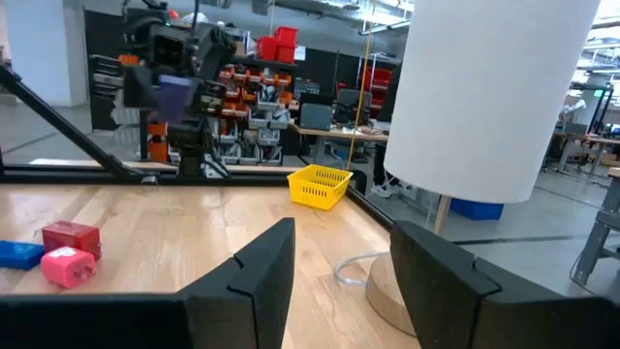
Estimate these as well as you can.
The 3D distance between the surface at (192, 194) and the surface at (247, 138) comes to seventy-one inches.
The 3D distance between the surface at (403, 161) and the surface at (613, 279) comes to one hundred fourteen inches.
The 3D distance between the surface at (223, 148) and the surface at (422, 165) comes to eighty-eight inches.
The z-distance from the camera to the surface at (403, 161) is twelve inches.
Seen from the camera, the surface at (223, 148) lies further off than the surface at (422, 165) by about eighty-two inches.
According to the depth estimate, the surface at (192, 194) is twenty-six inches from the camera.
